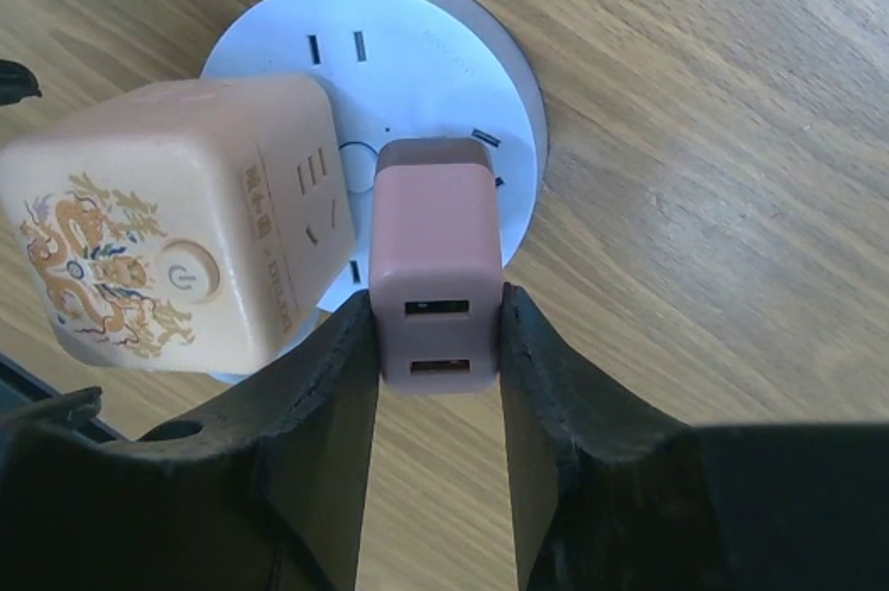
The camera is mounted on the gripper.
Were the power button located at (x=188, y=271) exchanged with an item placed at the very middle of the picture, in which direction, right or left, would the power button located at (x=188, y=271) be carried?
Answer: Right.
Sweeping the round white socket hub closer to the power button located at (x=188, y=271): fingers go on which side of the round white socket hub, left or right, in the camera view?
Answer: Right.
